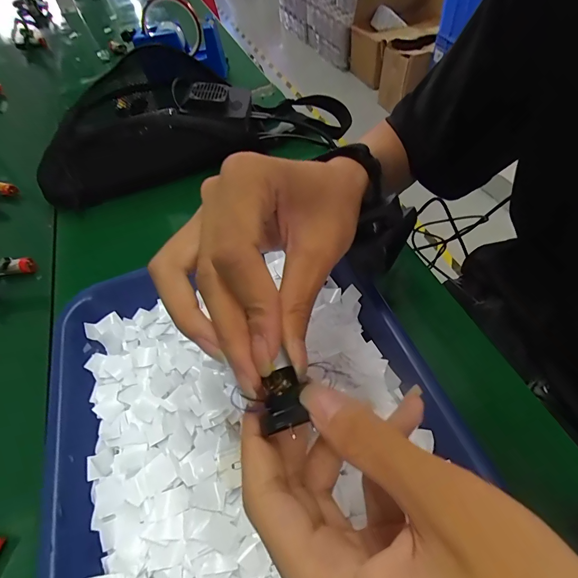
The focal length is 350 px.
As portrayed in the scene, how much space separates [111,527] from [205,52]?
0.658m

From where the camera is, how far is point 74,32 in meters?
0.795

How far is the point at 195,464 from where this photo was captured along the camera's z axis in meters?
0.225

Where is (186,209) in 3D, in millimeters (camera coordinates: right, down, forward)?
(-145, -112, 486)

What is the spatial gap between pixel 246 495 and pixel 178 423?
13.0 cm

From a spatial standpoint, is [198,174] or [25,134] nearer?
[198,174]

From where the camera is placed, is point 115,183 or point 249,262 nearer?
point 249,262

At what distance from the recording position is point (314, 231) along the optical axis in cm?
16.6

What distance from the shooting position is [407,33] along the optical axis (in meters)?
2.051

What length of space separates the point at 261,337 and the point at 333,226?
0.226 feet

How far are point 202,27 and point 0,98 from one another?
1.347 ft

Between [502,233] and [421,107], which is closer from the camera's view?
[421,107]

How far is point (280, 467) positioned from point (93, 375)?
0.660ft

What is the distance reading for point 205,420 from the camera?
23.6cm

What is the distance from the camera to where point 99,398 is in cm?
25.9

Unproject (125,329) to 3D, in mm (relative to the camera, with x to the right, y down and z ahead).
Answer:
(-141, 35, 298)

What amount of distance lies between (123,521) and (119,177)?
13.28 inches

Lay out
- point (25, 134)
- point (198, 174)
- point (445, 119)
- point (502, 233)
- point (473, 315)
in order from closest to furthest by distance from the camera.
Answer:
point (445, 119) → point (473, 315) → point (198, 174) → point (502, 233) → point (25, 134)

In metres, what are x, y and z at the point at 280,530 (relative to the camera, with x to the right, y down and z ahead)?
(-0.003, 0.080, 0.115)

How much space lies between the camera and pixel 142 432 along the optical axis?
0.248 metres

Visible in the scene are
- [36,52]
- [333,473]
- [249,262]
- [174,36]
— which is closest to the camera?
[249,262]

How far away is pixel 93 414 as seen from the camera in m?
0.254

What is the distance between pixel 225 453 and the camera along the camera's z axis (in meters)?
0.229
